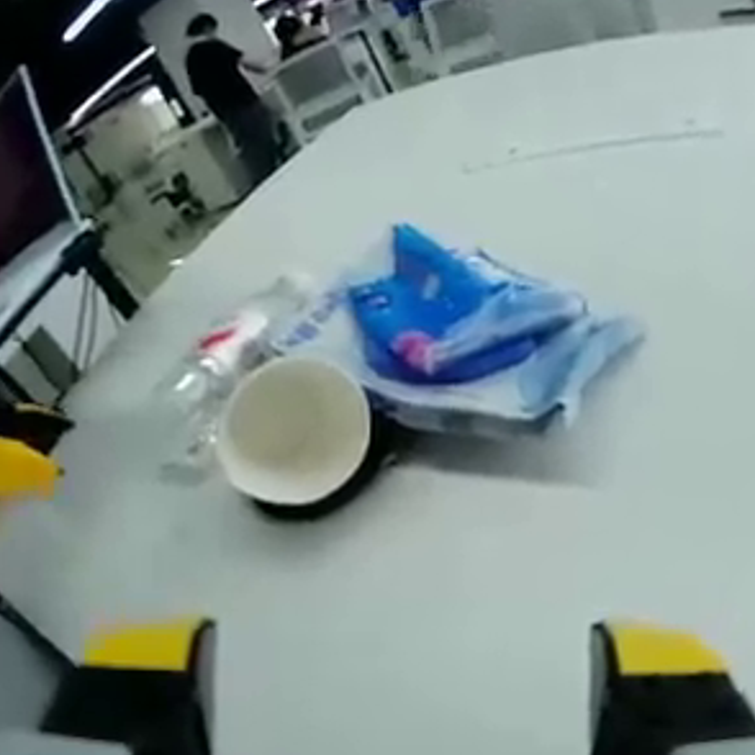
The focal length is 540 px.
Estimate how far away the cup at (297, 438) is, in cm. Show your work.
Actual span ≈ 7.9 cm
Edge pixels: (241, 495), (355, 381)
Apparent span = sqrt((355 - 241)^2 + (495 - 381)^2) = 161 px
Distance from the camera = focal length * actual span / apparent span = 540 * 7.9 / 161 = 26.5 cm
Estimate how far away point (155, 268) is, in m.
3.951
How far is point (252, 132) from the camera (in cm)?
332.2
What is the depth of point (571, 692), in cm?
16.6
